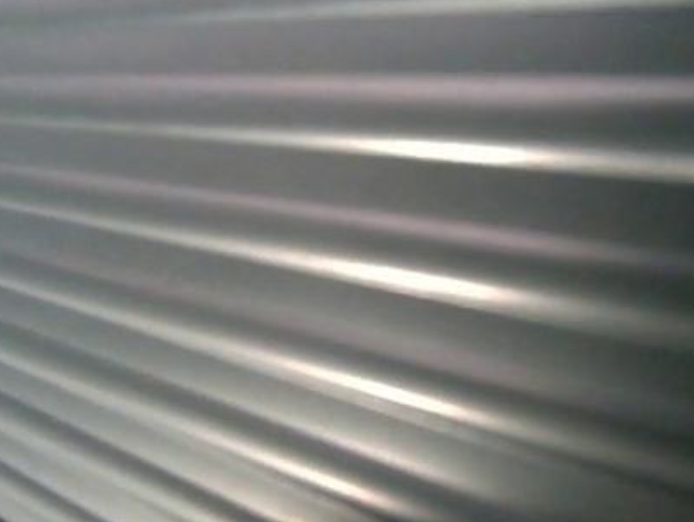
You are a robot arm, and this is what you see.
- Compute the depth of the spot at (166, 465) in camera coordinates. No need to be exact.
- Approx. 14 cm
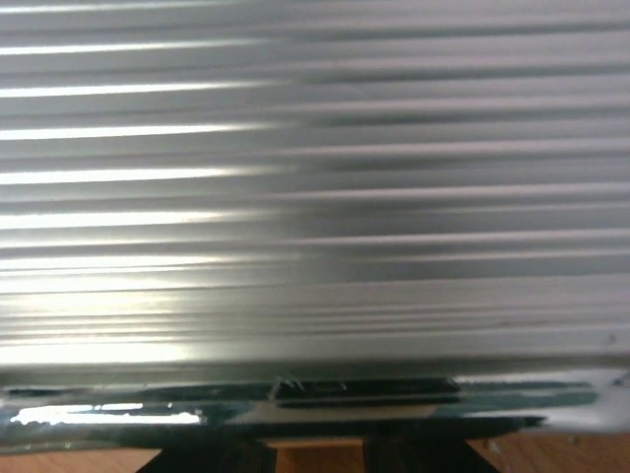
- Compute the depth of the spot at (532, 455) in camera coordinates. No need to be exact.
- Approx. 10 cm
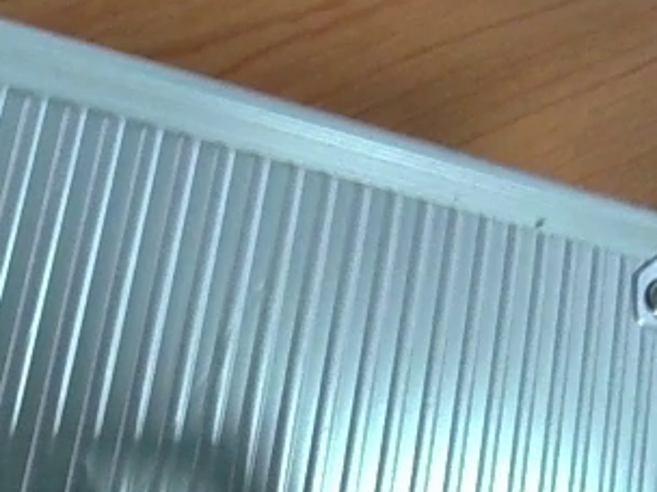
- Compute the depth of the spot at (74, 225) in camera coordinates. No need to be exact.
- Approx. 11 cm
